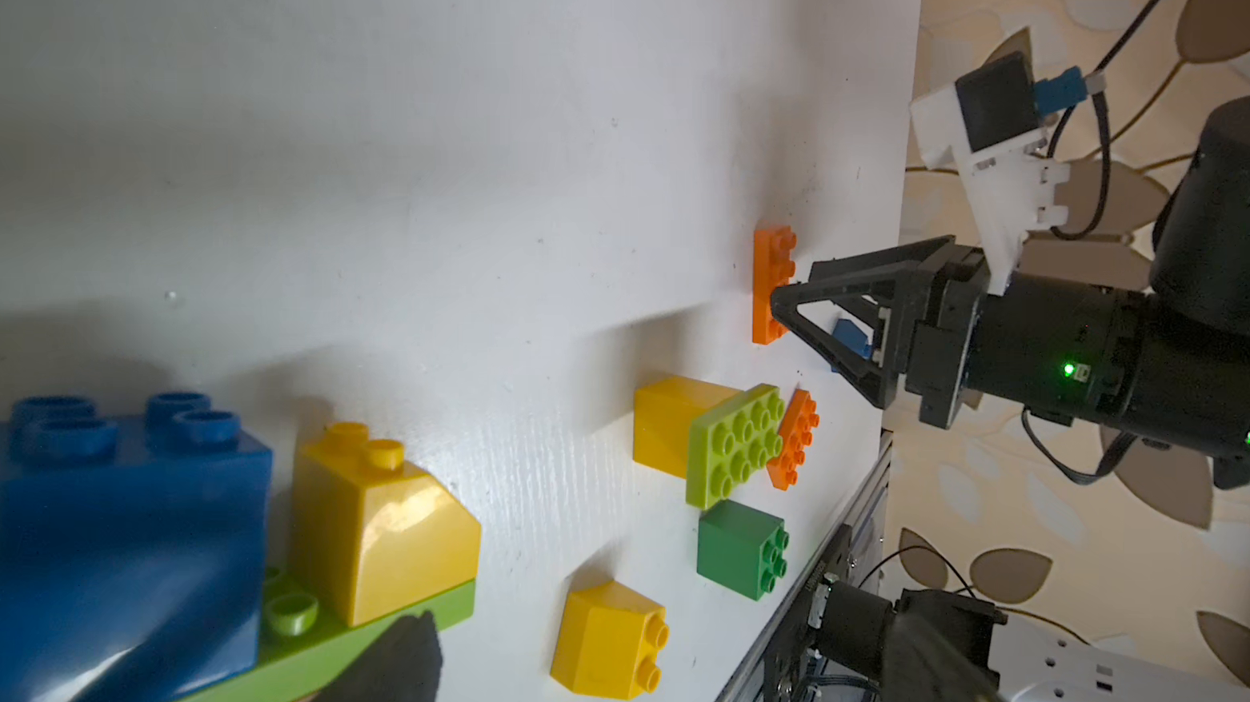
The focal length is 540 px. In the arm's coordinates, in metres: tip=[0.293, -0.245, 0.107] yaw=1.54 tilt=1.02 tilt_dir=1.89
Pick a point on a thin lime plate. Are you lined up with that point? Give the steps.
Thin lime plate: pixel (310, 652)
Where the gripper would land if lowered vertically: (453, 543)
Error right in the picture ≈ -0.032 m
Error up in the picture ≈ -0.007 m
Picture right, in the arm's axes = (cos(yaw), sin(yaw)) = (cos(1.54), sin(1.54)) = (0.031, 1.000)
Picture up, in the arm's axes = (-sin(yaw), cos(yaw)) = (-1.000, 0.031)
Move = error right * picture right + error up * picture up = -0.032 * (0.031, 1.000) + (-0.007) * (-1.000, 0.031) = (0.006, -0.032) m
New position = tip + move = (0.293, -0.245) + (0.006, -0.032) = (0.299, -0.277) m
Distance to move = sqrt(0.006^2 + (-0.032)^2) = 0.033 m
Lined up (within 0.02 m)? 0.033 >= 0.02, so no
